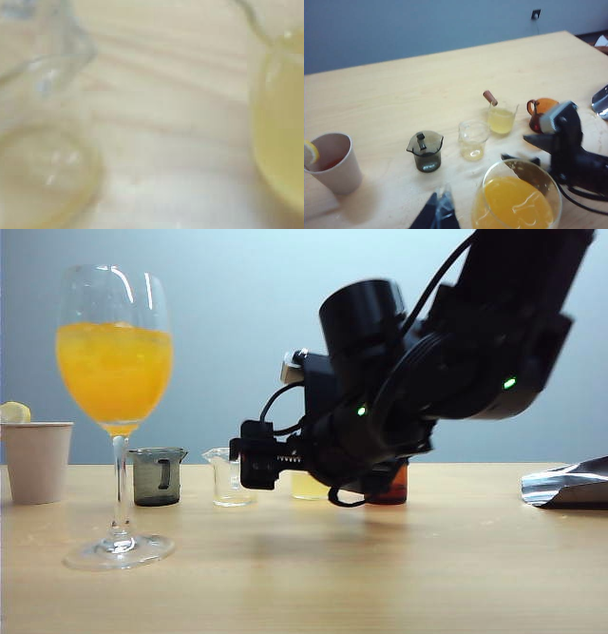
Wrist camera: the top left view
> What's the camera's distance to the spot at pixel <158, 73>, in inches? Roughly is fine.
8
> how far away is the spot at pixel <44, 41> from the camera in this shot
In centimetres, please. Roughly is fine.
23
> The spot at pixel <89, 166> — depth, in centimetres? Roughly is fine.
17
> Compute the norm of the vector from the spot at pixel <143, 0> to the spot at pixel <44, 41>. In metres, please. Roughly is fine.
0.05
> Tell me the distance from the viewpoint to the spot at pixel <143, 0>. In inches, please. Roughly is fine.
9
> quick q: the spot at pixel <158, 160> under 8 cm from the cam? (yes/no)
no
